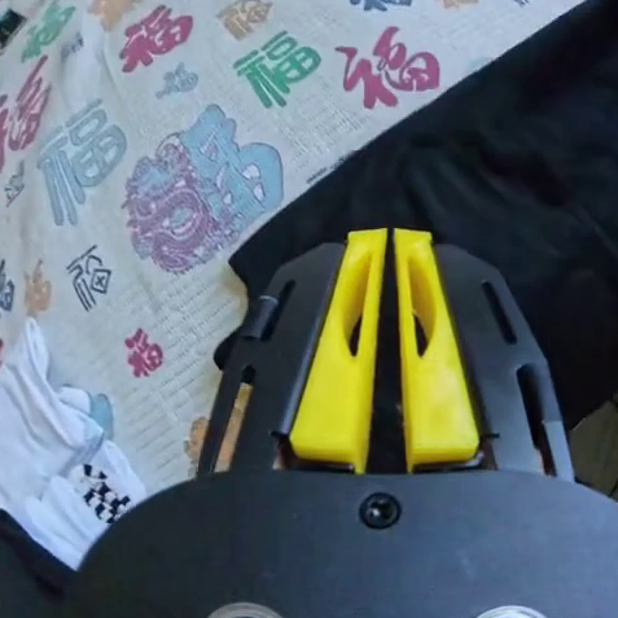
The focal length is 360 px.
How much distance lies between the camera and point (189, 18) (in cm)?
42.8

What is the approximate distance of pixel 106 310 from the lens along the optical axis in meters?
0.41

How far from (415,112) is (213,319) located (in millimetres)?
310

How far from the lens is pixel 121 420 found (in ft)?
1.31

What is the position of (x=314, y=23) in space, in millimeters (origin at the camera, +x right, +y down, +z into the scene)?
(-11, -365, 381)

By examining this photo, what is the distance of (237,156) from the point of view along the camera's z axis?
0.39 meters

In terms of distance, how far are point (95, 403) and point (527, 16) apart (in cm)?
76.1

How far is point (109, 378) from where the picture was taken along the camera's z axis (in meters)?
0.41

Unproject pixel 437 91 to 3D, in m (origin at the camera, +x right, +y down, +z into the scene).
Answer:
(0.142, -0.248, 0.348)

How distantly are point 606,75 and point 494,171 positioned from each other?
23.0 cm

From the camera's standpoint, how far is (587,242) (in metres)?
0.30

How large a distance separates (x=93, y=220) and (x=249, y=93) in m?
0.25

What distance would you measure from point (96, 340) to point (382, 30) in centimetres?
52.0

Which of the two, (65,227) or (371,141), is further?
(65,227)

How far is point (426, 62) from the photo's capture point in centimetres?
35.1

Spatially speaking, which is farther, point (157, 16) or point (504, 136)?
point (157, 16)

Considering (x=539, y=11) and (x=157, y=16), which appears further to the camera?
(x=157, y=16)

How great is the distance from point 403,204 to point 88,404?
1.421ft

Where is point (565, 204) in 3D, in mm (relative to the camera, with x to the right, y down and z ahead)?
(266, -100, 304)

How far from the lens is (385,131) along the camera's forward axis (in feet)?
1.15

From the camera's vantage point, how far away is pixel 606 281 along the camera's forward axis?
11.65 inches
